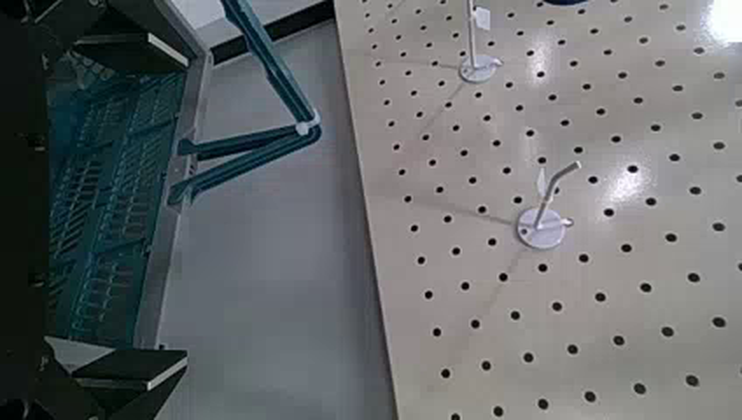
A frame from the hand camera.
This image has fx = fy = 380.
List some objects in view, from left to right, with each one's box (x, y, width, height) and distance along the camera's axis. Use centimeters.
teal plastic crate: [47, 60, 139, 288], 34.7 cm
teal folding arm: [168, 0, 154, 205], 27.4 cm
beige pegboard: [336, 0, 406, 420], 24.8 cm
white metal hook: [460, 0, 42, 84], 36.7 cm
white metal hook: [516, 161, 65, 87], 28.7 cm

